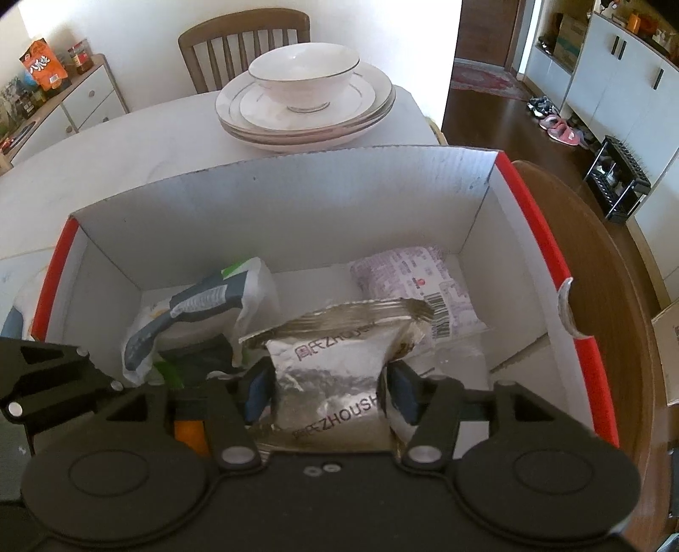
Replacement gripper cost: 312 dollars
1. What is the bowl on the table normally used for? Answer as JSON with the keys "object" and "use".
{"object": "bowl", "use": "holding or serving food"}
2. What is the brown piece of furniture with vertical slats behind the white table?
A wooden chair
3. What is the true 3D distance from the silver foil snack bag seen at (335, 364) to the bowl seen at (306, 98)? Use a full sentence.
In the real scene, the silver foil snack bag seen at (335, 364) and the bowl seen at (306, 98) are separated by 0.272m, point to point.
4. Quick one: depth of the purple packet seen at (416, 280)? Use a full sentence.
Seen from the camera, the purple packet seen at (416, 280) lies at a depth of 0.183m.
5. Depth of the bowl seen at (306, 98) from the viewer? Use a full sentence.
Measured from the camera, the bowl seen at (306, 98) is 0.276m away.
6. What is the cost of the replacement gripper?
312 dollars
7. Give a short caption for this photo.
Gripper holding a packet over a box
